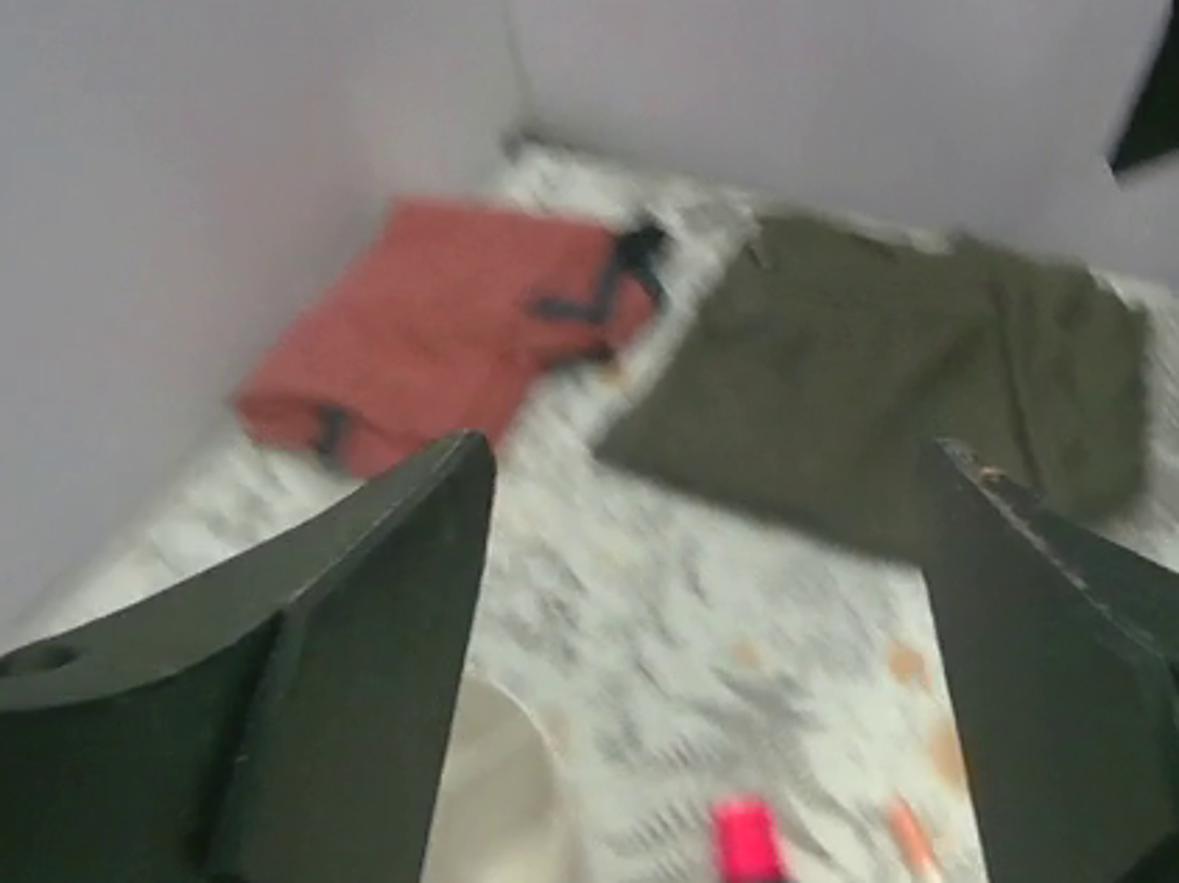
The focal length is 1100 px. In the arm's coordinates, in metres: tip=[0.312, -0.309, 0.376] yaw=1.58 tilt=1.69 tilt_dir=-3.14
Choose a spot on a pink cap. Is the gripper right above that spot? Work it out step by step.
Pink cap: pixel (747, 845)
Spot straight below the gripper: below the picture
Gap right in the picture ~ 0.011 m
Gap up in the picture ~ 0.086 m
Picture right, in the arm's axes = (cos(yaw), sin(yaw)) = (cos(1.58), sin(1.58)) = (-0.009, 1.000)
Picture up, in the arm's axes = (-sin(yaw), cos(yaw)) = (-1.000, -0.009)
Move = gap right * picture right + gap up * picture up = 0.011 * (-0.009, 1.000) + 0.086 * (-1.000, -0.009) = (-0.086, 0.010) m
Goal = tip + move = (0.312, -0.309) + (-0.086, 0.010) = (0.226, -0.299) m
Distance to move = sqrt((-0.086)**2 + 0.010**2) = 0.087 m
Lined up (within 0.02 m)? 0.087 >= 0.02, so no
